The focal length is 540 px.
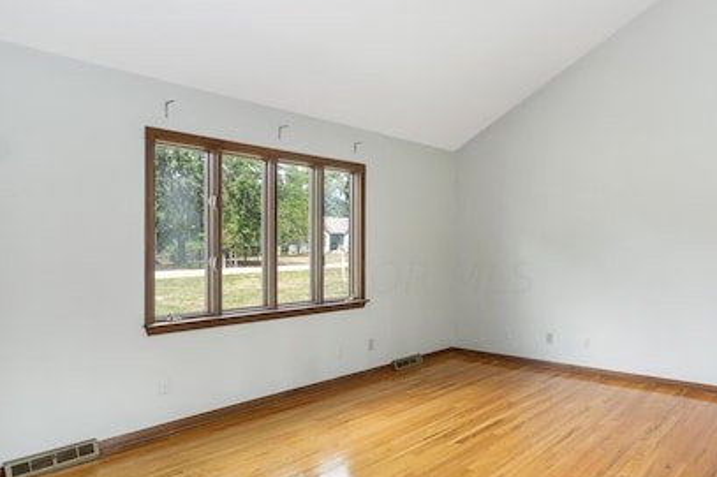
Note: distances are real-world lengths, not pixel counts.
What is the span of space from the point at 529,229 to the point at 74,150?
438 centimetres

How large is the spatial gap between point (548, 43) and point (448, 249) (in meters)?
2.60

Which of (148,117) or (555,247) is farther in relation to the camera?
(555,247)

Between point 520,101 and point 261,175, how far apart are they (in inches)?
121

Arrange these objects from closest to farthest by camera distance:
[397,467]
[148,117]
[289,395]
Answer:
[397,467] → [148,117] → [289,395]

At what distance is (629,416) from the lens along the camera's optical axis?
4.06 meters

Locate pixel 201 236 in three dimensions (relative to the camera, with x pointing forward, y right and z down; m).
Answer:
(4.41, -1.19, 0.00)

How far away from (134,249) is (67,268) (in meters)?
0.43

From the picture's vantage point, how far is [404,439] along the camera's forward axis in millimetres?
3763

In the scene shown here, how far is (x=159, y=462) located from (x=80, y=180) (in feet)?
6.10

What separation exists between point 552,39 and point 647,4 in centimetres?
98

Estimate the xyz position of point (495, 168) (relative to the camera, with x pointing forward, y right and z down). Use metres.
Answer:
(6.36, 1.64, -0.83)

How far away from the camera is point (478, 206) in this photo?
6.52 m

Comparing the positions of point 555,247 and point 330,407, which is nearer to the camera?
point 330,407

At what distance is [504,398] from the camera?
4682 mm

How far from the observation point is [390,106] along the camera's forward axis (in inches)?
213

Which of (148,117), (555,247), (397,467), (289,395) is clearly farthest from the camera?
(555,247)

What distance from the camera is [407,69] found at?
493 cm

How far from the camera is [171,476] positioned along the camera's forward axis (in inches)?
130

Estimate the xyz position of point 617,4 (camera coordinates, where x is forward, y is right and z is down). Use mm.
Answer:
(4913, 2388, -2144)

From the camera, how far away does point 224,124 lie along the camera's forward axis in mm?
4495

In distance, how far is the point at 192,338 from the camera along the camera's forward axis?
4.24m

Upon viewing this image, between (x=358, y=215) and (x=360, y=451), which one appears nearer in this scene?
(x=360, y=451)
